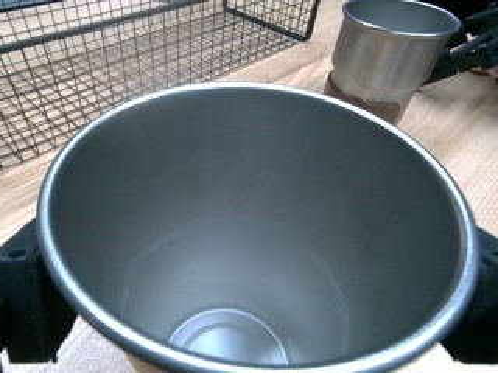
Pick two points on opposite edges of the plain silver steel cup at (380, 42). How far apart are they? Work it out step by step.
True size ≈ 6.9 cm
Edges: (344, 20), (429, 72)
Size in pixels = √((429 − 344)² + (72 − 20)²) = 100 px
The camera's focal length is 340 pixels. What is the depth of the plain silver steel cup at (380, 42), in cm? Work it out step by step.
Depth = focal length × true size / size in pixels = 340 × 6.9 / 100 = 23.5 cm
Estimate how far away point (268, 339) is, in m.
0.134
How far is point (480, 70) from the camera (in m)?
0.360
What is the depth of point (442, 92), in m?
0.333
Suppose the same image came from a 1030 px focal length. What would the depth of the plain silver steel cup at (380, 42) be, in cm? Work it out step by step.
Depth = focal length × true size / size in pixels = 1030 × 6.9 / 100 = 71.1 cm
